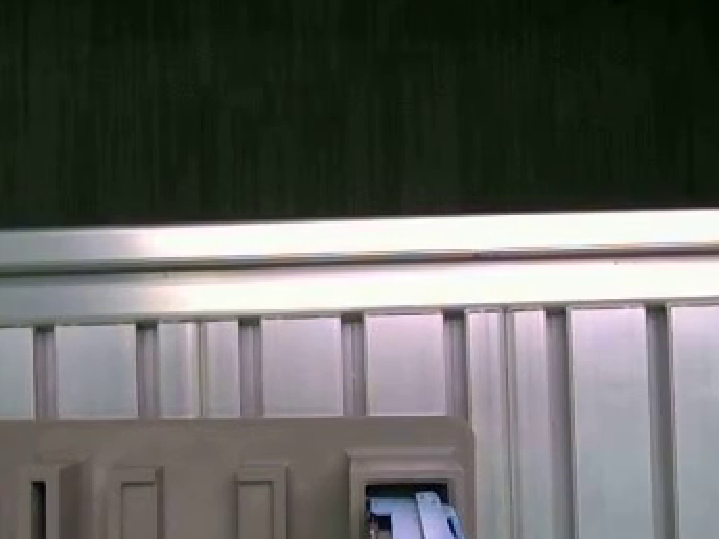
**Question:** Compare the depth of the spot at (x=366, y=366) and the spot at (x=297, y=3); which is closer to the camera?
**Answer:** The spot at (x=366, y=366).

**Question:** Based on this photo, what's the distance between the spot at (x=65, y=479) and the spot at (x=692, y=157), in centimetres? A rough figure will do. Write numbers in words.
**Answer:** One hundred six centimetres.

**Question:** the camera and the spot at (x=663, y=155) more than 80 centimetres apart? (Y/N)
**Answer:** Y.

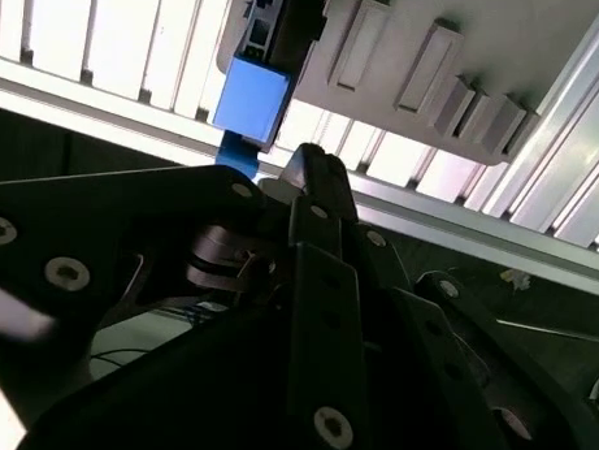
**Question:** Compare the depth of the spot at (x=350, y=280) and the spot at (x=74, y=371); which is closer to the camera?
**Answer:** The spot at (x=74, y=371).

**Question:** Based on this photo, what's the distance between the spot at (x=74, y=371) and the spot at (x=350, y=280), in centimetres? A rough figure will do. Write numbers in words.
**Answer:** Five centimetres.

**Question:** the camera and the spot at (x=334, y=210) more than 30 centimetres apart? (Y/N)
**Answer:** N.

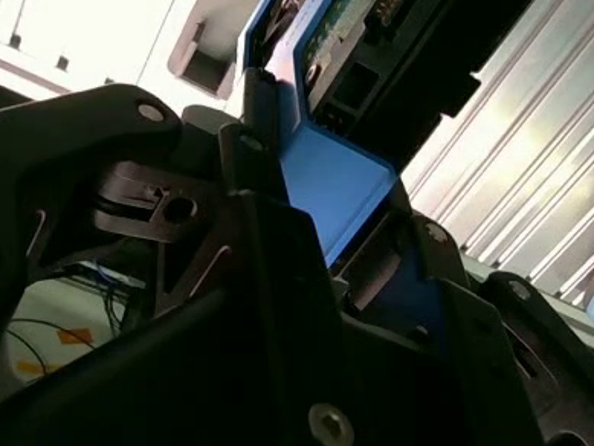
**Question:** Compare the depth of the spot at (x=144, y=16) and the spot at (x=591, y=156); which is closer to the camera?
**Answer:** The spot at (x=144, y=16).

**Question:** Based on this photo, what's the distance between the spot at (x=144, y=16) and the spot at (x=184, y=150), in centimetres? A rough figure will do. Write numbers in words.
**Answer:** Thirty-eight centimetres.

**Question:** the camera and the spot at (x=41, y=61) more than 100 centimetres apart? (Y/N)
**Answer:** N.

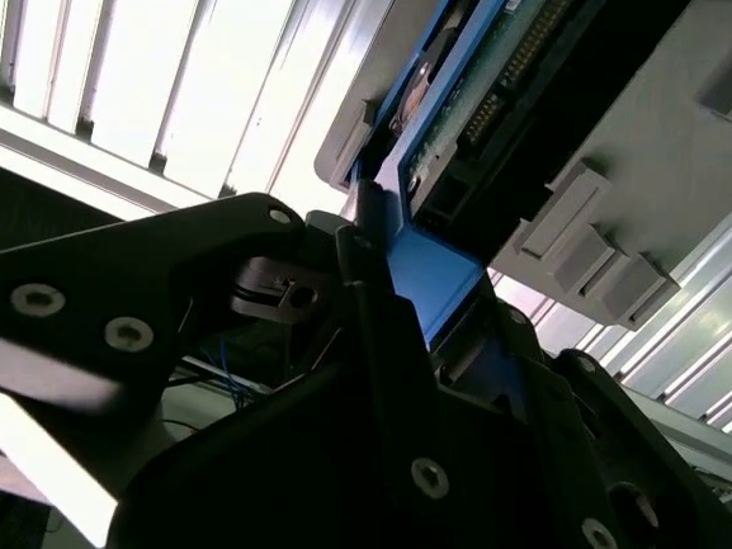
**Question:** Compare the depth of the spot at (x=18, y=79) and the spot at (x=42, y=258); which is closer to the camera?
**Answer:** The spot at (x=42, y=258).

**Question:** Based on this photo, what's the distance between the spot at (x=190, y=71) and the spot at (x=683, y=99), in centimetres? A rough figure will do. Write numbers in words.
**Answer:** Twenty-four centimetres.

**Question:** the camera and the spot at (x=665, y=387) more than 17 centimetres apart? (Y/N)
**Answer:** Y.

